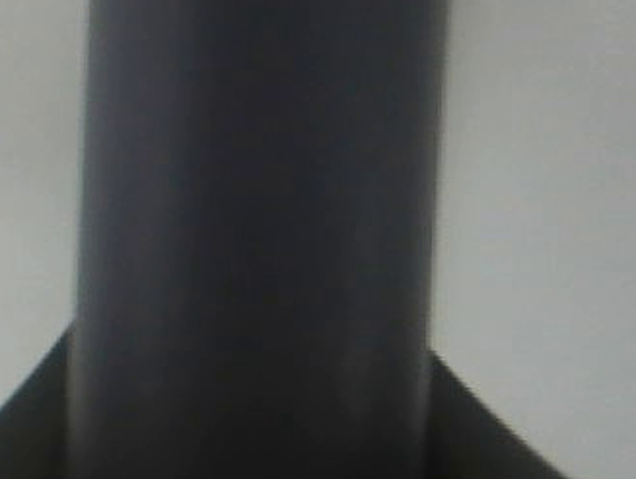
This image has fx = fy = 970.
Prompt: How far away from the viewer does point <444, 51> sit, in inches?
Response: 8.0 inches, roughly.

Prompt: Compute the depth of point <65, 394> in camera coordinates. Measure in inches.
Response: Its depth is about 3.7 inches.

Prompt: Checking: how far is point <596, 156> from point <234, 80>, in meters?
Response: Best guess: 0.161 meters.

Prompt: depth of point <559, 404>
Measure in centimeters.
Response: It's roughly 24.3 centimeters from the lens.

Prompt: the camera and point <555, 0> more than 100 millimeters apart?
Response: Yes

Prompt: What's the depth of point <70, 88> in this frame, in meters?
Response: It's 0.195 meters away.

